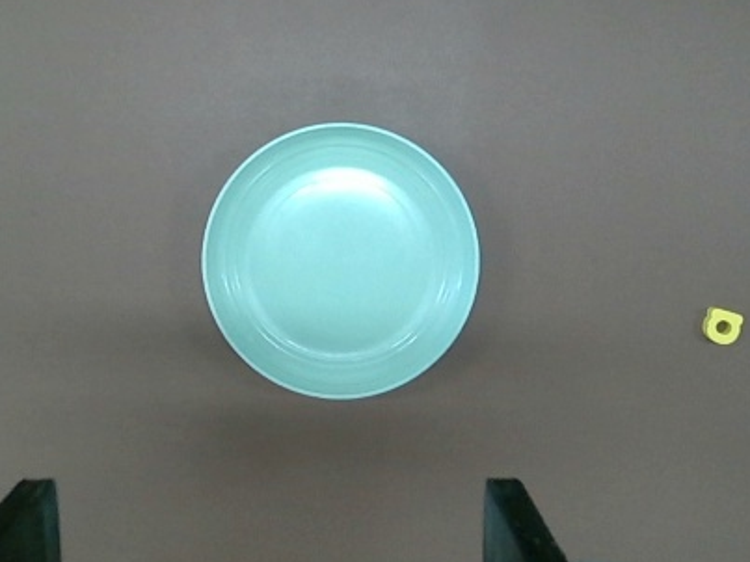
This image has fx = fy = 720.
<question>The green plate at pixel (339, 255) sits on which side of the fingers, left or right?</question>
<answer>Right.</answer>
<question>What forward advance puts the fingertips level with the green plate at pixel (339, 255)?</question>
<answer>About 372 mm.</answer>
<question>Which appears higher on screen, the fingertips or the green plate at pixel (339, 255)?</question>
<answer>The green plate at pixel (339, 255).</answer>
